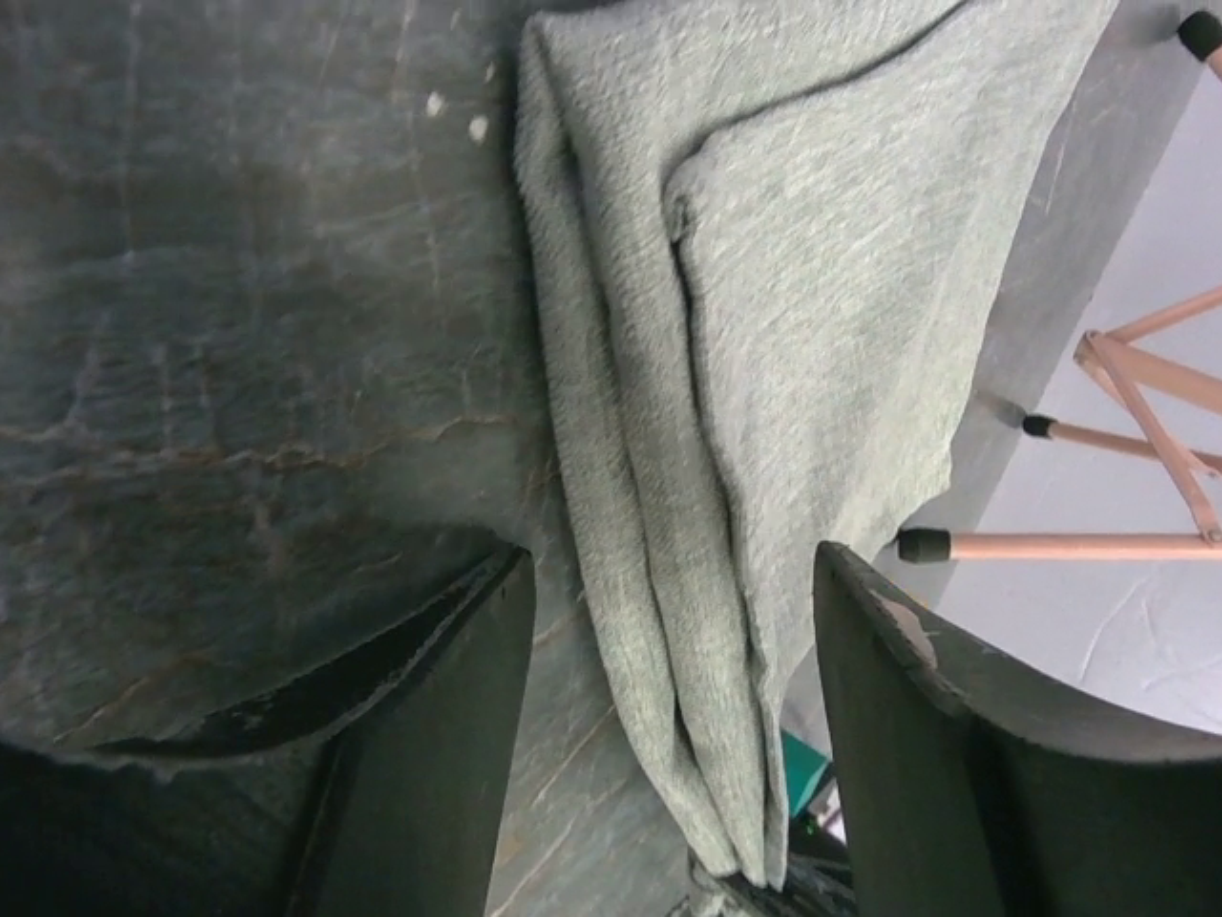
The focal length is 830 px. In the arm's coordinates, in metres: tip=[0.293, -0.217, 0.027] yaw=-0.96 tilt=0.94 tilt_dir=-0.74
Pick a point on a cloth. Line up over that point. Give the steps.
Cloth: at (779, 148)
Where the gripper would land: (625, 541)
Gap right in the picture: about 0.044 m
Gap up in the picture: about 0.061 m
Picture right, in the arm's axes = (cos(yaw), sin(yaw)) = (cos(-0.96), sin(-0.96)) = (0.574, -0.819)
Picture up, in the arm's axes = (-sin(yaw), cos(yaw)) = (0.819, 0.574)
Move = gap right * picture right + gap up * picture up = 0.044 * (0.574, -0.819) + 0.061 * (0.819, 0.574) = (0.075, -0.001) m
New position = tip + move = (0.293, -0.217) + (0.075, -0.001) = (0.368, -0.218) m
Length of the move = sqrt(0.075^2 + (-0.001)^2) = 0.075 m
Already lined up (within 0.02 m)? 0.075 >= 0.02, so no
